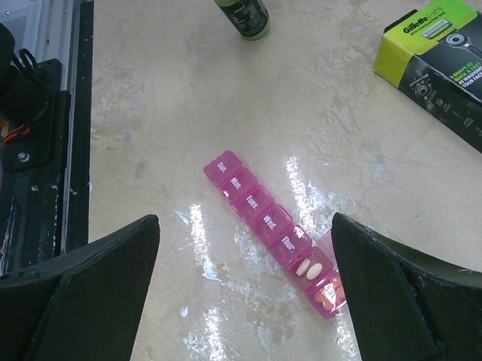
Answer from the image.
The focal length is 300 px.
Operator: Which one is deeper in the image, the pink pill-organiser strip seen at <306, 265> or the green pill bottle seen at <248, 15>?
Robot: The green pill bottle sits farther back.
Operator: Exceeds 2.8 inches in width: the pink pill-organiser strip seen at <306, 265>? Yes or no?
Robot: No
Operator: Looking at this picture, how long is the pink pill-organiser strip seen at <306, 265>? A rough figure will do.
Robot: 0.19 meters end to end.
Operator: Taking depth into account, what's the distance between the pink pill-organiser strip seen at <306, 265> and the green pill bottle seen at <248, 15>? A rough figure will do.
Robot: Estimated: 0.32 meters.
